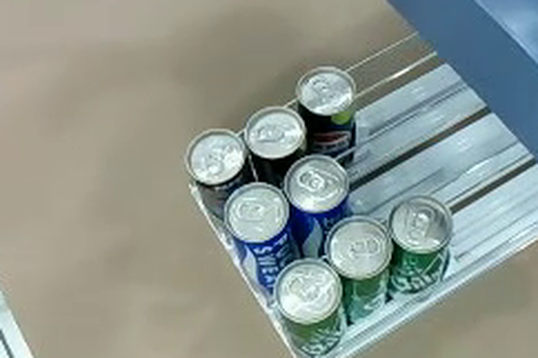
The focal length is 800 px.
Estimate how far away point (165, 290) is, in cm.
75.5
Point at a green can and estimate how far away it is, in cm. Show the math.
Location: (307, 287)
Edges: (280, 314), (341, 304)
Size in the image = √((341 - 280)² + (314 - 304)²) = 62 px
Real size ≈ 4.7 cm
Depth = focal length · real size / size in the image = 800 · 4.7 / 62 = 60.6 cm
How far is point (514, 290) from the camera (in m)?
0.755
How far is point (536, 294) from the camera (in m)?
0.753
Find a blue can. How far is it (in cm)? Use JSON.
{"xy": [258, 210], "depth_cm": 62.7}
